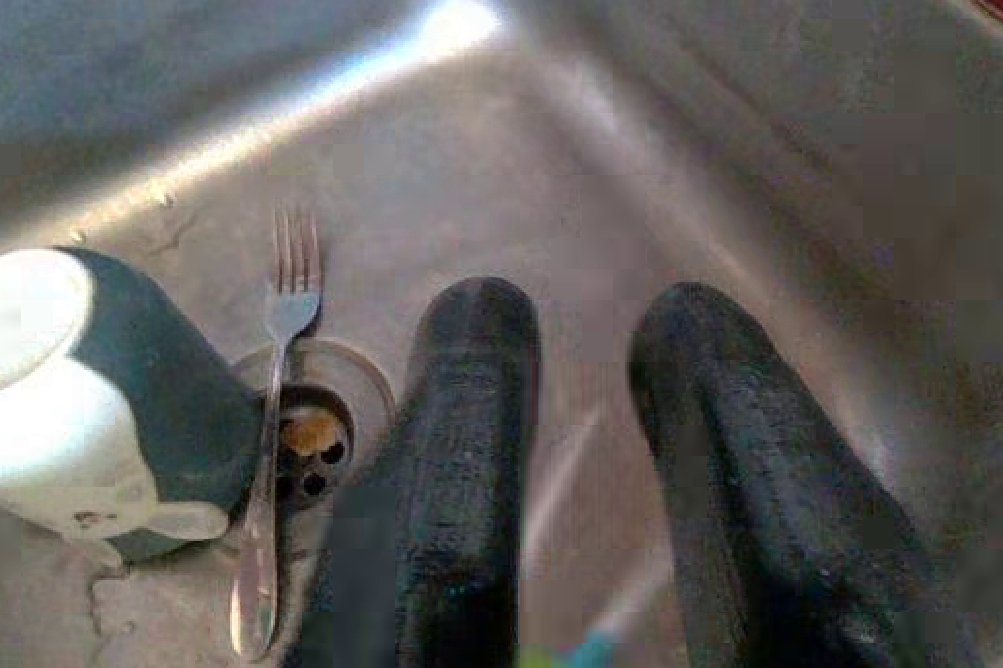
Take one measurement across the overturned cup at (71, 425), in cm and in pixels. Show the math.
Actual size ≈ 7.9 cm
Edge pixels: (26, 519), (144, 275)
Apparent size = √((144 − 26)² + (519 − 275)²) = 271 px
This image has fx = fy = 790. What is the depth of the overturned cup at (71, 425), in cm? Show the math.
Depth = focal length × actual size ÷ apparent size = 790 × 7.9 ÷ 271 = 23.0 cm
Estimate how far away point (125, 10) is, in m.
0.281
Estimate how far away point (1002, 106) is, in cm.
17.7
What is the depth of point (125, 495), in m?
0.233
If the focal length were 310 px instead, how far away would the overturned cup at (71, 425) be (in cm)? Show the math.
Depth = focal length × actual size ÷ apparent size = 310 × 7.9 ÷ 271 = 9.0 cm
